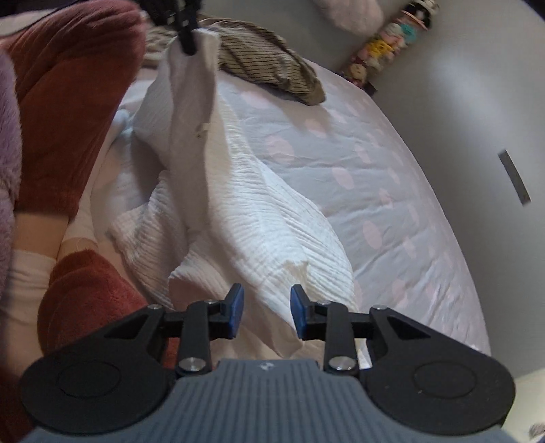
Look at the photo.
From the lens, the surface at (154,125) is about 27.9 centimetres away.
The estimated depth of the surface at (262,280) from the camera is 18.5 centimetres.
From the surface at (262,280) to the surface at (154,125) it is 23.6 centimetres.
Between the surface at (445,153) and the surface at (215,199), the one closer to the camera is the surface at (215,199).
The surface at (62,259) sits 15.8 centimetres from the camera.
